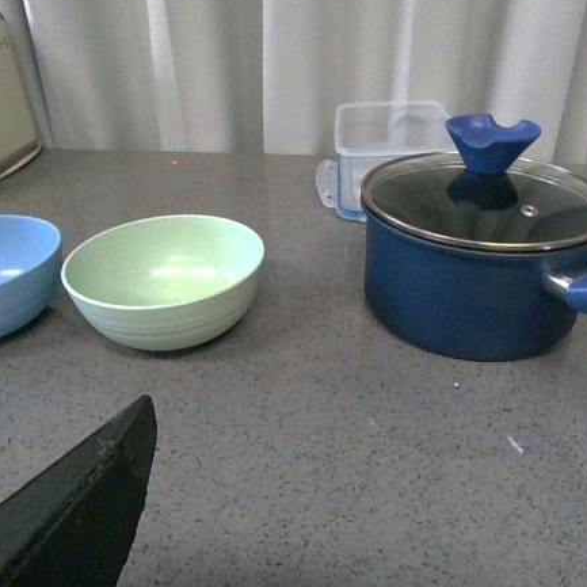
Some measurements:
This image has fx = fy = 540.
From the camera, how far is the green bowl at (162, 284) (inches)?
That's 16.4 in.
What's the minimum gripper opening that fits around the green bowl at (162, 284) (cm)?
Looks like 12.2 cm.
